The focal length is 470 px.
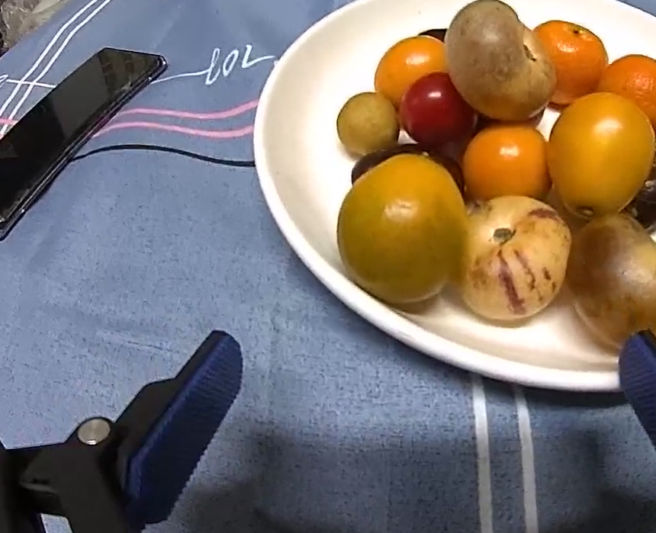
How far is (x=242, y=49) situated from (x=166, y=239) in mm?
135

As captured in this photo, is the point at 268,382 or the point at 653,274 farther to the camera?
the point at 268,382

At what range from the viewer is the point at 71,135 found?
0.237m

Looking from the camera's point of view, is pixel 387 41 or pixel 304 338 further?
pixel 387 41

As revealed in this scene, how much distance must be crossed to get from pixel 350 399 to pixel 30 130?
0.252m

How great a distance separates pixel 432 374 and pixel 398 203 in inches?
2.30

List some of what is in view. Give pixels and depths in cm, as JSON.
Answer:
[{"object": "white plate", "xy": [307, 205], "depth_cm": 16.8}, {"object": "fruits", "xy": [528, 167], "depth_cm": 14.5}]

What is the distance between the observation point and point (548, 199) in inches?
5.93

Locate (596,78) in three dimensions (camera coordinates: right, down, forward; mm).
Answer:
(124, -87, 180)

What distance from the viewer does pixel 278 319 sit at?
0.164 metres

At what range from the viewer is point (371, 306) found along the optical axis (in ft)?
0.423

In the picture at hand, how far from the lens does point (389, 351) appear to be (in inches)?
5.95

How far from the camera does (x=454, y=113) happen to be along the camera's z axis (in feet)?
0.523

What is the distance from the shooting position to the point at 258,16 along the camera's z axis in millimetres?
287

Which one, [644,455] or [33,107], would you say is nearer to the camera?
[644,455]

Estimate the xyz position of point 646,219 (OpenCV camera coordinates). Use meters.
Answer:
(0.116, -0.015, 0.143)

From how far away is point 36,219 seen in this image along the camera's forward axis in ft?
0.698

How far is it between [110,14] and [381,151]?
326 millimetres
